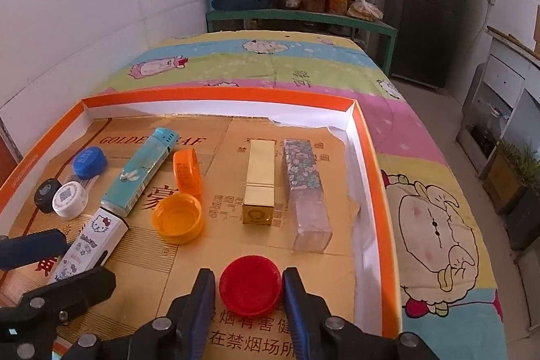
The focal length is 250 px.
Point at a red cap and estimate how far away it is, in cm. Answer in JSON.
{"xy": [249, 283], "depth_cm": 12.0}
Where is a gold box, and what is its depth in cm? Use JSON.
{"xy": [260, 177], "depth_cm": 15.2}
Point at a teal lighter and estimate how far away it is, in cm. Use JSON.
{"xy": [128, 187], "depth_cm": 15.7}
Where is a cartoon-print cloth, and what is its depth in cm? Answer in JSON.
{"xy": [450, 306], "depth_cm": 11.2}
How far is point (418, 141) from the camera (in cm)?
21.6
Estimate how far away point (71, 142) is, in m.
0.227
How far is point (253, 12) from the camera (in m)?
0.808
